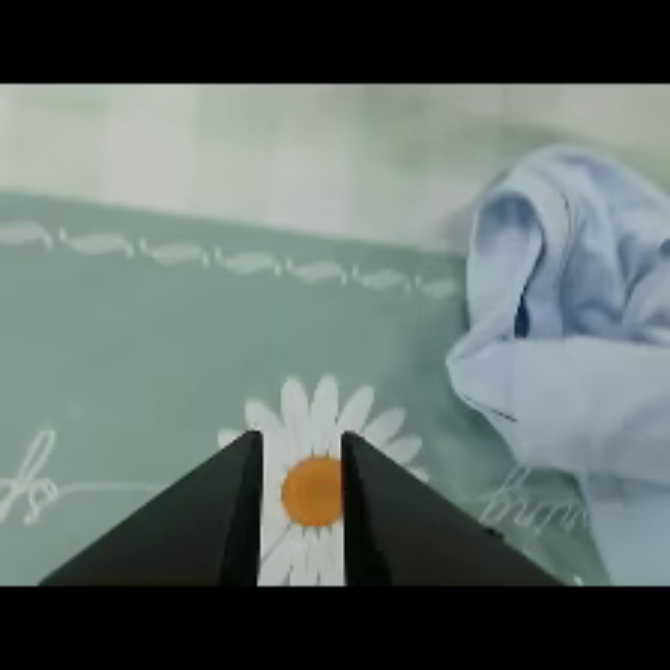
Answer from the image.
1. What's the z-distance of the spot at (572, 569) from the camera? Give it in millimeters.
Approximately 403 millimeters.
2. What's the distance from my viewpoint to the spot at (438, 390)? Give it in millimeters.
372 millimeters or so.
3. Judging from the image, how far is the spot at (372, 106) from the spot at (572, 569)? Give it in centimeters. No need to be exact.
They're about 28 centimeters apart.
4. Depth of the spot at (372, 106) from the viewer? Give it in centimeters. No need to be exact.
Its depth is about 36 centimeters.
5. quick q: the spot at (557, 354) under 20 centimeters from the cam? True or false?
False
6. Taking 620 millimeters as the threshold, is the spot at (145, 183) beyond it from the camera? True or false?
False
